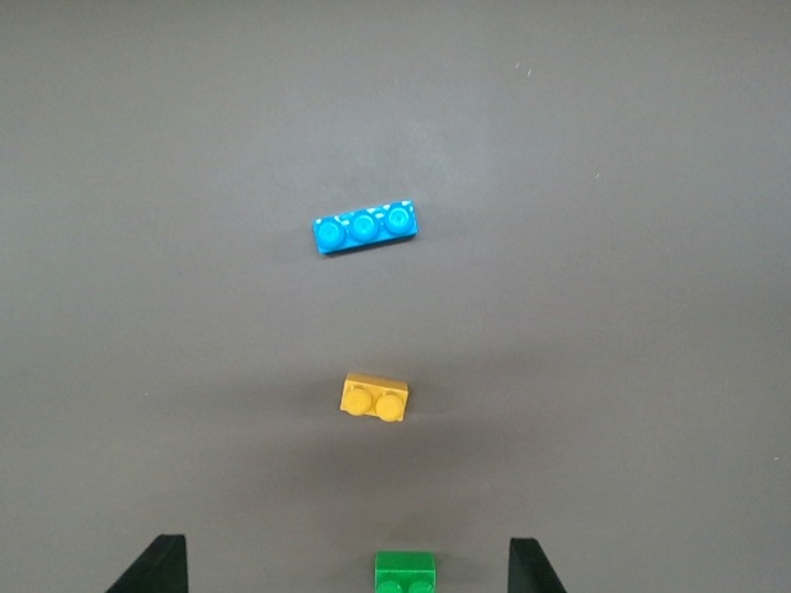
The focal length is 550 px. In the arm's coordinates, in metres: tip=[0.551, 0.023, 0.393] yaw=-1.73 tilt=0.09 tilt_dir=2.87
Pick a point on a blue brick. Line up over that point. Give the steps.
Blue brick: pixel (365, 226)
Spot straight below the gripper: (379, 333)
Gap right in the picture ≈ -0.010 m
Gap up in the picture ≈ 0.106 m
Picture right, in the arm's axes = (cos(yaw), sin(yaw)) = (cos(-1.73), sin(-1.73)) = (-0.159, -0.987)
Picture up, in the arm's axes = (-sin(yaw), cos(yaw)) = (0.987, -0.159)
Move = gap right * picture right + gap up * picture up = -0.010 * (-0.159, -0.987) + 0.106 * (0.987, -0.159) = (0.106, -0.007) m
New position = tip + move = (0.551, 0.023) + (0.106, -0.007) = (0.657, 0.016) m
Length of the move = sqrt(0.106^2 + (-0.007)^2) = 0.106 m
Lined up to begin with (within 0.02 m)? 0.106 >= 0.02, so no
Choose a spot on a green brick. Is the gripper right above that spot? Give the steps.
Green brick: pixel (403, 576)
Spot straight below the gripper: (379, 333)
Gap right in the picture ≈ 0.022 m
Gap up in the picture ≈ -0.248 m
Picture right, in the arm's axes = (cos(yaw), sin(yaw)) = (cos(-1.73), sin(-1.73)) = (-0.159, -0.987)
Picture up, in the arm's axes = (-sin(yaw), cos(yaw)) = (0.987, -0.159)
Move = gap right * picture right + gap up * picture up = 0.022 * (-0.159, -0.987) + (-0.248) * (0.987, -0.159) = (-0.248, 0.018) m
New position = tip + move = (0.551, 0.023) + (-0.248, 0.018) = (0.303, 0.041) m
Length of the move = sqrt((-0.248)^2 + 0.018^2) = 0.249 m
Lined up (within 0.02 m)? 0.249 >= 0.02, so no
